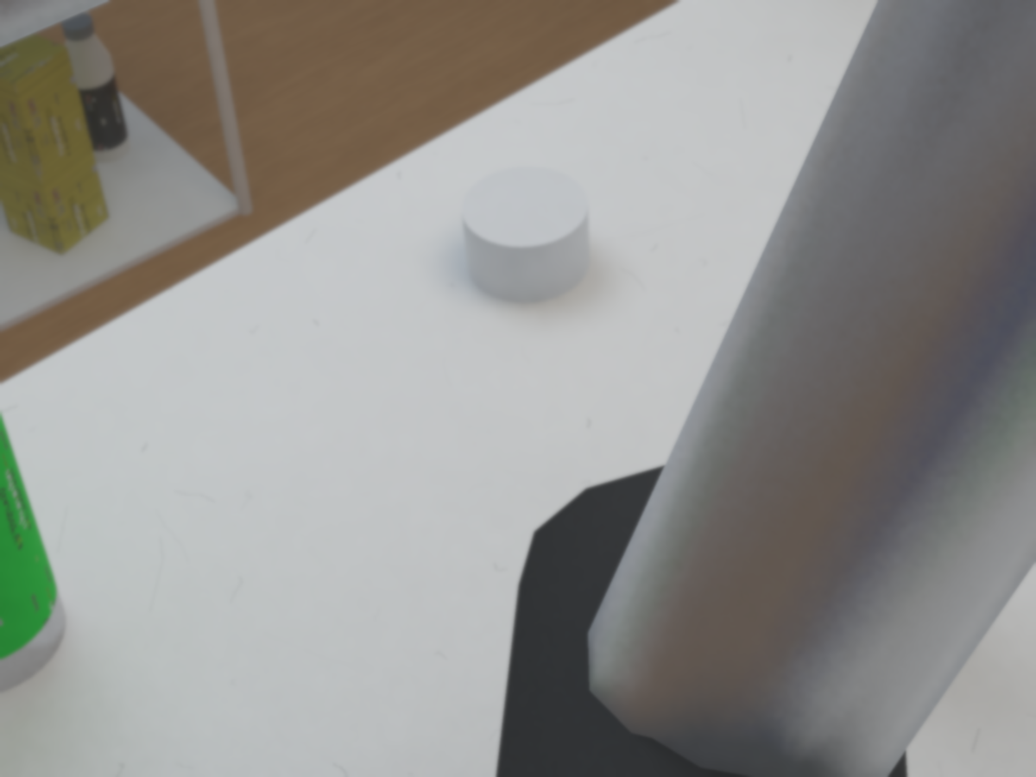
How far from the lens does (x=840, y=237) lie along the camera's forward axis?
0.339 meters

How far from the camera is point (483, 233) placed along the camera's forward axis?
0.755 m

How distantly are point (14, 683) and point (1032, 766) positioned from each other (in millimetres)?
321

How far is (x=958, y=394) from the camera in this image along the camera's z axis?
337 mm

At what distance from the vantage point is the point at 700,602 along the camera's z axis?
0.397 meters

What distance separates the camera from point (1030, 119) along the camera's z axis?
302 millimetres

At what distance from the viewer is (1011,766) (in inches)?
23.88

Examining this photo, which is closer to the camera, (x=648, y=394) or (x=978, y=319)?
(x=978, y=319)

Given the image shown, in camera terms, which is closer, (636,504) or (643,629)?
(643,629)

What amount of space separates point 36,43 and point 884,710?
156.6cm

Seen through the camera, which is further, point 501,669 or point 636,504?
point 501,669

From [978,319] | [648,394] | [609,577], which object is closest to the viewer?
[978,319]

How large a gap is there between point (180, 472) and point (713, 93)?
29.5 centimetres

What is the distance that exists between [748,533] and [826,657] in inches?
1.21

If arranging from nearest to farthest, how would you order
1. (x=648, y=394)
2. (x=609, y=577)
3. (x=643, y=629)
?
(x=643, y=629), (x=609, y=577), (x=648, y=394)

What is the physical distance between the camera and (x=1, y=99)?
181.9cm

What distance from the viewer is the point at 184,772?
62.0 cm

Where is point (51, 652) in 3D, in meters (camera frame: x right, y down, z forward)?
(-0.152, 0.086, 0.654)

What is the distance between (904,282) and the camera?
0.330m

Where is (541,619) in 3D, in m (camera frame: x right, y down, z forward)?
(0.006, 0.055, 0.476)

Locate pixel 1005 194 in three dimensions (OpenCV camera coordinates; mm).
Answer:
(75, -30, 310)

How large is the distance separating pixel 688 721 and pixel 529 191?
385mm

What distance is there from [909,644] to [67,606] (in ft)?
1.195
